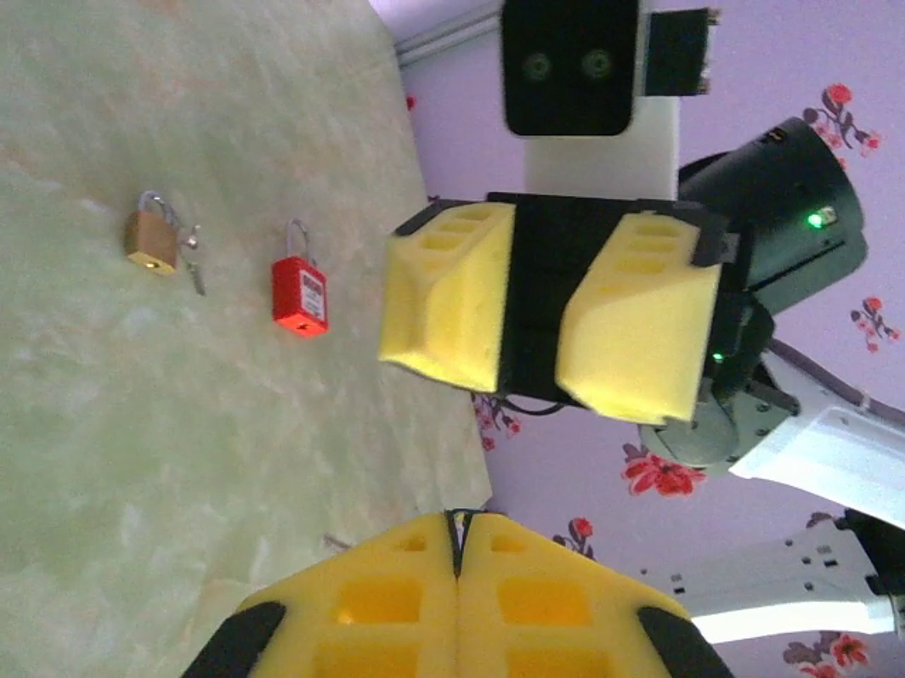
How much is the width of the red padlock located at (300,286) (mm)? roughly 39 mm
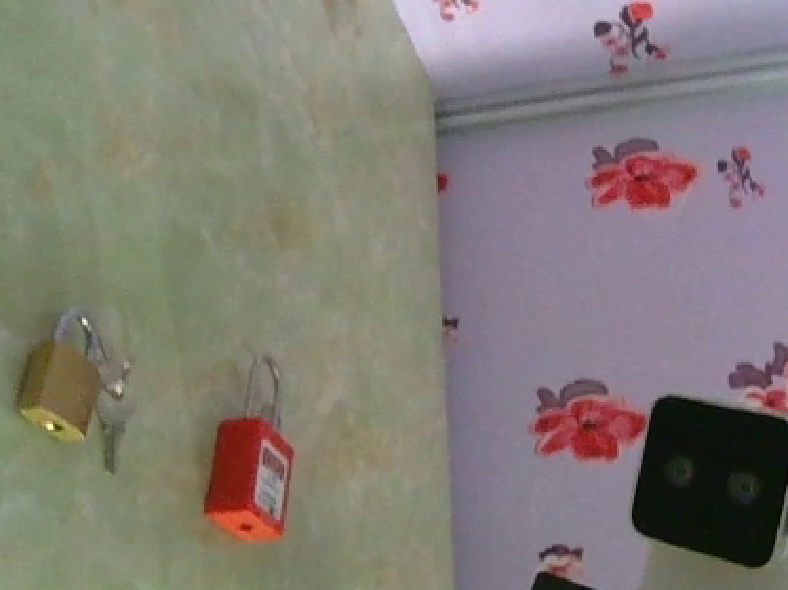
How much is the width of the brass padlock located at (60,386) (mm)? roughly 23 mm
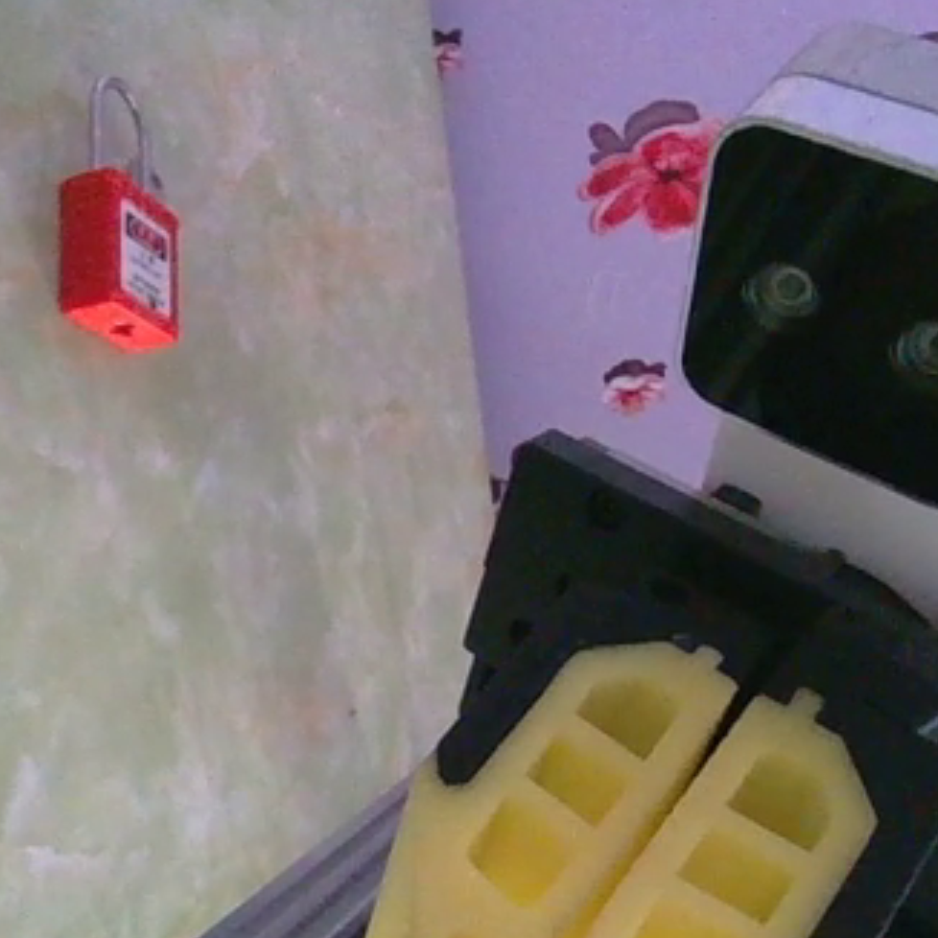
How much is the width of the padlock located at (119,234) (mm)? roughly 37 mm
